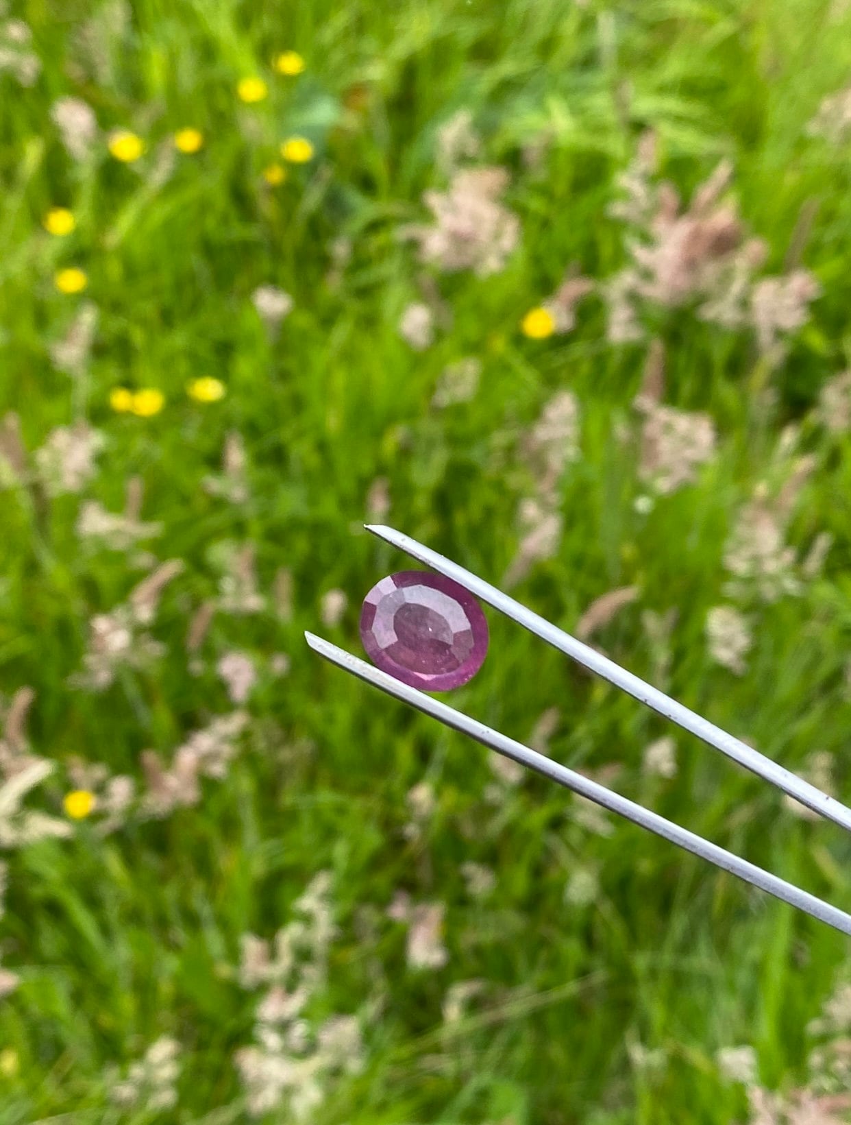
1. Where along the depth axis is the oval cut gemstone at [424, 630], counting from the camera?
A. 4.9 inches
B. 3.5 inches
A
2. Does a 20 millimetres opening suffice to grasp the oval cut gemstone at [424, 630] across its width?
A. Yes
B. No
A
